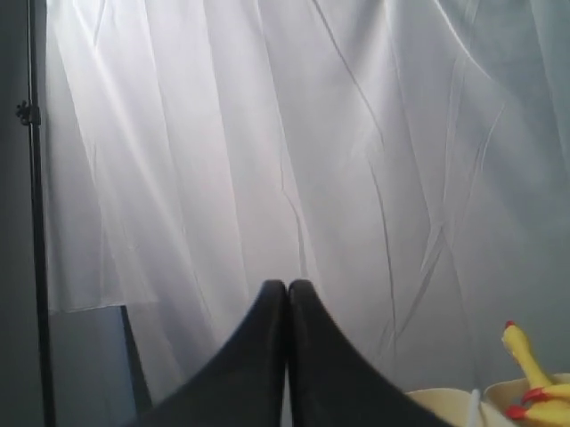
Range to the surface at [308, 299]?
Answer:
About 10.3 centimeters from the camera.
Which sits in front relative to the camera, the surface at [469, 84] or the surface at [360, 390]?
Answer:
The surface at [360, 390] is nearer the lens.
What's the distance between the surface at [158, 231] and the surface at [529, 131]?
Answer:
Just about 77.7 centimeters.
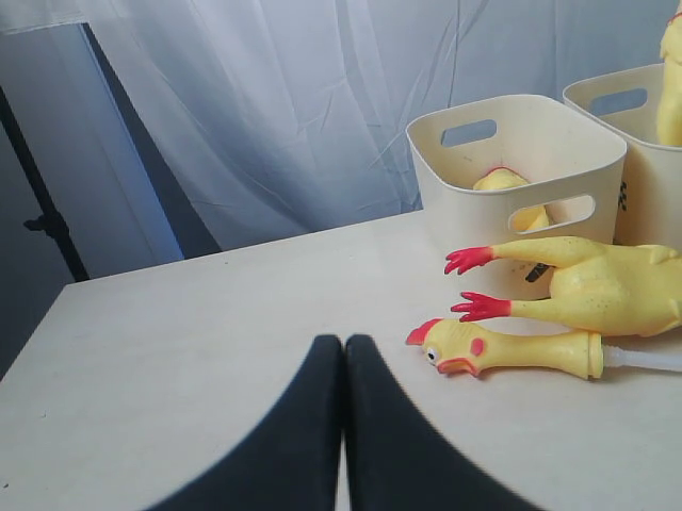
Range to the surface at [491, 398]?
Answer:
About 45.6 centimeters from the camera.
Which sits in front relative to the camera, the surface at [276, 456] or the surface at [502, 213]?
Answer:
The surface at [276, 456] is nearer the lens.
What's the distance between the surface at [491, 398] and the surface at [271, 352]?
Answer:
Just about 23.2 centimeters.
